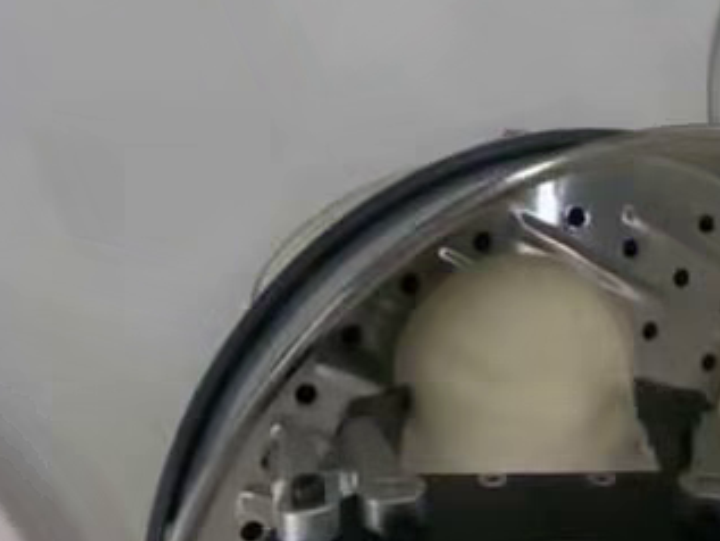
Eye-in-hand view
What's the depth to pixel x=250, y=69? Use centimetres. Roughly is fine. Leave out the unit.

38

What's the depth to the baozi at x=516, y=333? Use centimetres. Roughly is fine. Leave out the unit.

23

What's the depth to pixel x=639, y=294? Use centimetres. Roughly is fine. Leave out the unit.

26

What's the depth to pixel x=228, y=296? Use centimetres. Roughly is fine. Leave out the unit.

39

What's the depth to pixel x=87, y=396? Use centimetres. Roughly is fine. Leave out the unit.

39

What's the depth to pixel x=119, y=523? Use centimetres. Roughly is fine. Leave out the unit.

40

